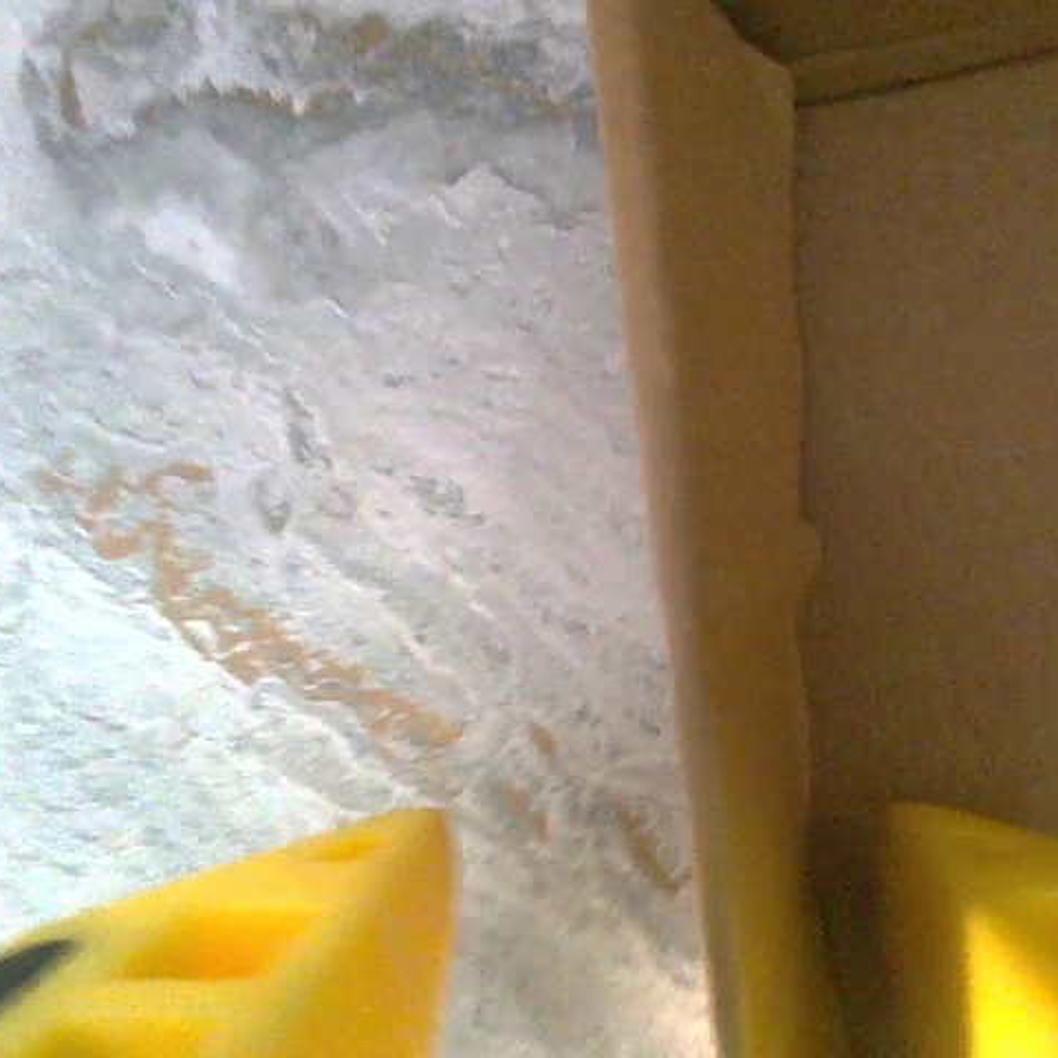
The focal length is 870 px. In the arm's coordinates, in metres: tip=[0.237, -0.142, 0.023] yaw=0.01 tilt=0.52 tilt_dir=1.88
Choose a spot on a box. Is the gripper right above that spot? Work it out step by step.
Box: pixel (984, 270)
Going straight down, the gripper lands at: (677, 827)
Offset right in the image: about 0.036 m
Offset up in the image: about 0.064 m
Image right, in the arm's axes = (cos(yaw), sin(yaw)) = (cos(0.01), sin(0.01)) = (1.000, 0.010)
Image up, in the arm's axes = (-sin(yaw), cos(yaw)) = (-0.010, 1.000)
Move = offset right * image right + offset up * image up = 0.036 * (1.000, 0.010) + 0.064 * (-0.010, 1.000) = (0.035, 0.064) m
Target = tip + move = (0.237, -0.142) + (0.035, 0.064) = (0.272, -0.078) m
Length of the move = sqrt(0.035^2 + 0.064^2) = 0.073 m
Lined up (within 0.02 m)? 0.073 >= 0.02, so no
